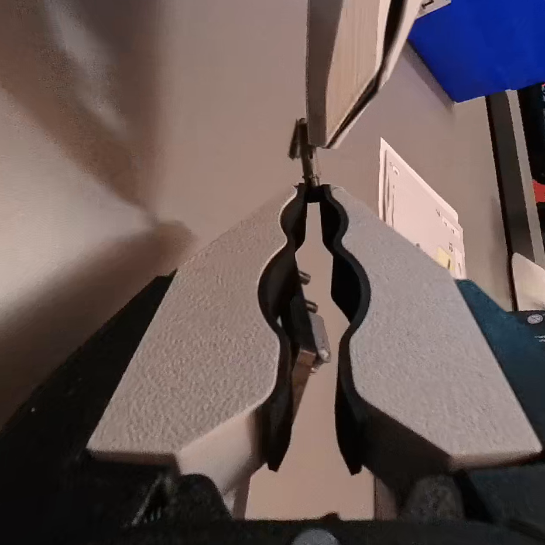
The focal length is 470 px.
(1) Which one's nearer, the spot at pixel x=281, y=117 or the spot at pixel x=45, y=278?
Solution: The spot at pixel x=45, y=278 is closest.
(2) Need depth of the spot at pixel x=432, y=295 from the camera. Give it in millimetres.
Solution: Its depth is about 89mm.
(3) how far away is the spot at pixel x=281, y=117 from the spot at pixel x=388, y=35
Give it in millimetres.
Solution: About 102mm apart.
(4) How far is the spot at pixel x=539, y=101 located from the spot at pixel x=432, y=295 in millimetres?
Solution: Just about 2502mm.
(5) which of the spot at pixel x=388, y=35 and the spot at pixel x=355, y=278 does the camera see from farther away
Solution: The spot at pixel x=388, y=35, it's more distant.
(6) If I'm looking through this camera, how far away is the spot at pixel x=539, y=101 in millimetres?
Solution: The spot at pixel x=539, y=101 sits about 2077mm away.
